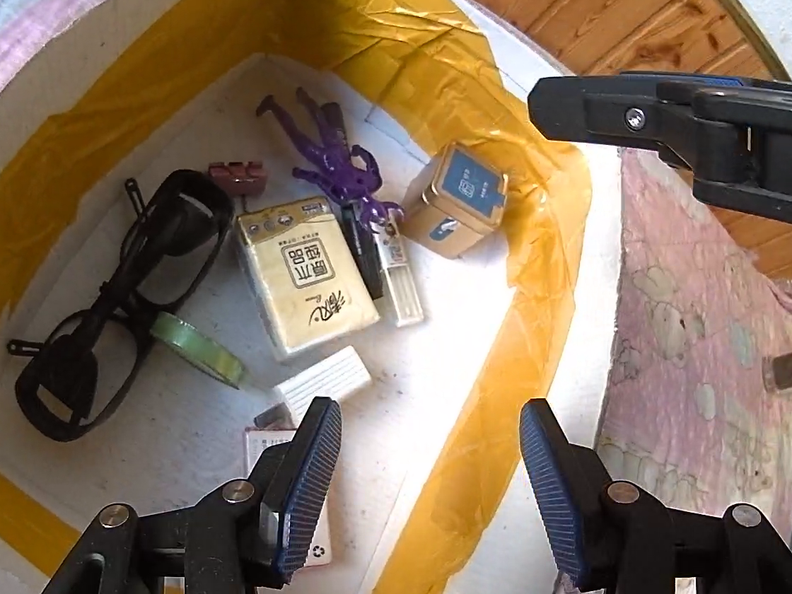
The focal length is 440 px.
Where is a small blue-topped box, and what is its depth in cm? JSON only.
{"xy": [454, 204], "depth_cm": 23.9}
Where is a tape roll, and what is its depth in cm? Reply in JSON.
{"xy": [183, 338], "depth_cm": 15.3}
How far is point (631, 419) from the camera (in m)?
0.332
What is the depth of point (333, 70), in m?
0.254
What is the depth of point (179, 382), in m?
0.183
